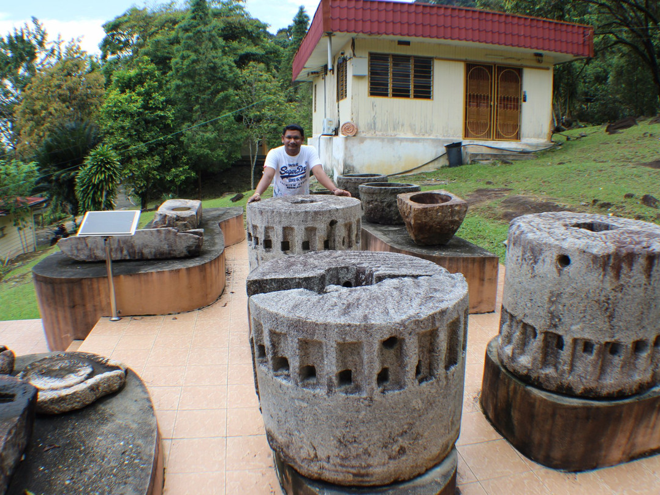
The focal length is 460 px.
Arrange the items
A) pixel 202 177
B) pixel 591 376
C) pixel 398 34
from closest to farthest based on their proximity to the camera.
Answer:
pixel 591 376 → pixel 398 34 → pixel 202 177

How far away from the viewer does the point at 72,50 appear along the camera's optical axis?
2249 cm

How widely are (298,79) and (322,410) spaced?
16045mm

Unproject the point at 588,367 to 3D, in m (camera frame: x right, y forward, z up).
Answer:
(1.44, 2.58, -0.67)

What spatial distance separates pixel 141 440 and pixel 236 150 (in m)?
21.0

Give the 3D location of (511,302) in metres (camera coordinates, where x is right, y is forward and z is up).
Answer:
(1.13, 2.89, -0.35)

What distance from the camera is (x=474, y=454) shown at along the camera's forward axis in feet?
9.21

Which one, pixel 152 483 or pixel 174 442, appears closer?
pixel 152 483

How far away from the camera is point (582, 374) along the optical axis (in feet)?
8.53

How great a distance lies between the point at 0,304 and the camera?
775 cm

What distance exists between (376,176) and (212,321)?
375cm

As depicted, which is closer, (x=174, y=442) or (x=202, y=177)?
(x=174, y=442)

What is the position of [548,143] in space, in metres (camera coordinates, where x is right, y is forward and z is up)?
(6.02, 12.77, 2.88)

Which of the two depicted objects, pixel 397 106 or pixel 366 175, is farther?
pixel 397 106

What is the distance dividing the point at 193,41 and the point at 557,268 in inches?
828

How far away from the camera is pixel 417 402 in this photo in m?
2.09

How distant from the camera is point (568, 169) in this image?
9.58m

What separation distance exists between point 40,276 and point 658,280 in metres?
5.06

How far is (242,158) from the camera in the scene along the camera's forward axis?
26847 mm

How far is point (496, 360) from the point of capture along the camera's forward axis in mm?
3064

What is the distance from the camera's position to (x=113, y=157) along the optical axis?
13.7 m

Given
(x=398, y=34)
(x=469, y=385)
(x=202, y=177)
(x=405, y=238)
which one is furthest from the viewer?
(x=202, y=177)

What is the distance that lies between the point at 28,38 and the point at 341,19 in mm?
24415
